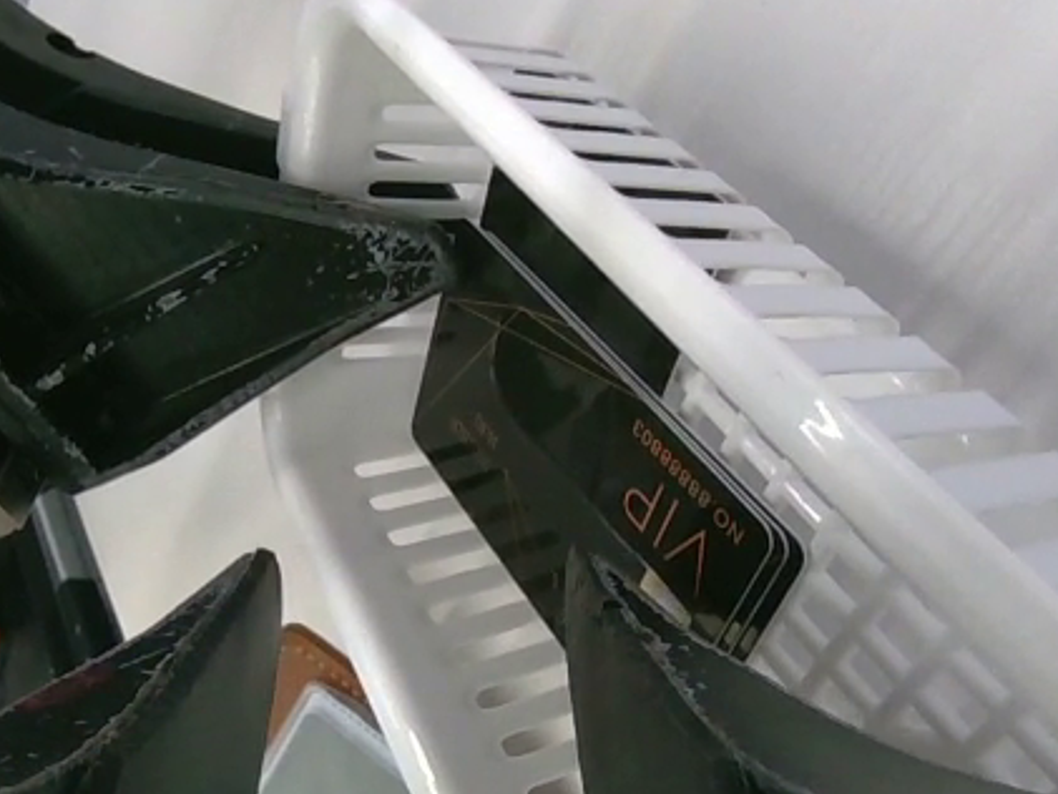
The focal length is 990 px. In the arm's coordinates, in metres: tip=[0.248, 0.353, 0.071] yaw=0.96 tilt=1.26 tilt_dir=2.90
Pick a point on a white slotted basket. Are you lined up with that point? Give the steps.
White slotted basket: at (1026, 639)
Going straight down, the gripper lands at: (631, 592)
Offset right in the image ≈ 0.082 m
Offset up in the image ≈ -0.011 m
Image right, in the arm's axes = (cos(yaw), sin(yaw)) = (cos(0.96), sin(0.96)) = (0.574, 0.819)
Image up, in the arm's axes = (-sin(yaw), cos(yaw)) = (-0.819, 0.574)
Move = offset right × image right + offset up × image up = 0.082 × (0.574, 0.819) + (-0.011) × (-0.819, 0.574) = (0.056, 0.061) m
New position = tip + move = (0.248, 0.353) + (0.056, 0.061) = (0.304, 0.414) m
Distance to move = √(0.056² + 0.061²) = 0.083 m
Lined up (within 0.02 m)? 0.083 ≥ 0.02, so no
